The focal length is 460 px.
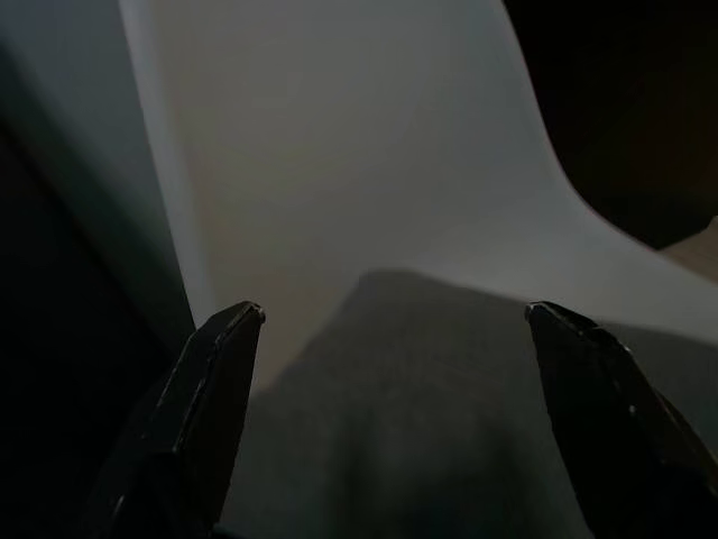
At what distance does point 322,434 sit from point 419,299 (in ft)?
0.501

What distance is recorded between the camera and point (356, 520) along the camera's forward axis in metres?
0.231

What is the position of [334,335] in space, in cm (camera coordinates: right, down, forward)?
(-2.1, 5.0, 34.5)

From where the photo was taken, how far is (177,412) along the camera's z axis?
72 mm

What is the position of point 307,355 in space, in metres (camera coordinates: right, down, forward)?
(-0.039, 0.063, 0.329)

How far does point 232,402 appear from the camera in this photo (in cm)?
8.9

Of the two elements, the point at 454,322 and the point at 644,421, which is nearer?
the point at 644,421

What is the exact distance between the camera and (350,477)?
0.247 m

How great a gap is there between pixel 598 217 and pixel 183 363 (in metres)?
0.547

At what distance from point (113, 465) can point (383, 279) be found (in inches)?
13.87

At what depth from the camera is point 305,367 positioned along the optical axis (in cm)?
31.5

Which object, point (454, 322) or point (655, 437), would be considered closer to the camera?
point (655, 437)

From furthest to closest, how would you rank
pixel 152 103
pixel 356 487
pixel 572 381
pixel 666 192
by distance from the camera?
pixel 666 192 > pixel 152 103 > pixel 356 487 > pixel 572 381

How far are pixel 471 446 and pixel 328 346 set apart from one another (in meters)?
0.125

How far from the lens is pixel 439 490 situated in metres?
0.238

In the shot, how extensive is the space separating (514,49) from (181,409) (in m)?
0.491

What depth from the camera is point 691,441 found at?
0.067 m

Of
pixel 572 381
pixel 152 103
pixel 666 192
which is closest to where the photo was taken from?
pixel 572 381

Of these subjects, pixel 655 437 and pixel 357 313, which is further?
pixel 357 313

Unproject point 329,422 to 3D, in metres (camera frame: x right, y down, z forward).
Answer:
(-0.020, 0.093, 0.274)

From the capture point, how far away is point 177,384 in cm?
7.7

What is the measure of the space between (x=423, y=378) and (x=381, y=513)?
0.088 metres

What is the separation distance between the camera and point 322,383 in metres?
0.300
